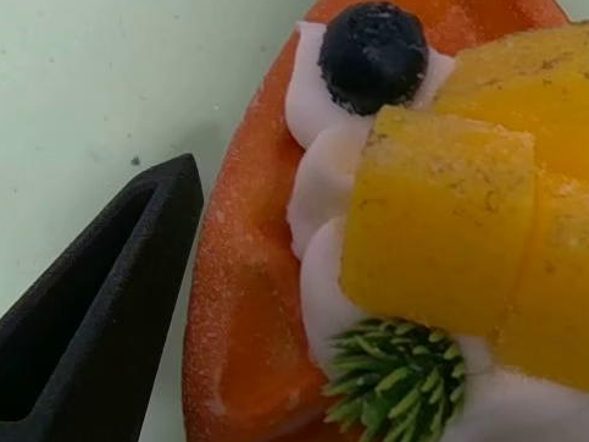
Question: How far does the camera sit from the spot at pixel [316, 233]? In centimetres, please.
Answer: ~9cm

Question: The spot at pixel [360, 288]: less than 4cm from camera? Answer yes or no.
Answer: no

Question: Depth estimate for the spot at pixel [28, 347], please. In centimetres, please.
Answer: ~9cm

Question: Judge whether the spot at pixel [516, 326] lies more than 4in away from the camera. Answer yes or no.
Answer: no

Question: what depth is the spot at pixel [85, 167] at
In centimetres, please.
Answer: ~14cm

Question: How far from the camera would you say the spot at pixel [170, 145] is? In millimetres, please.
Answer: ~142mm

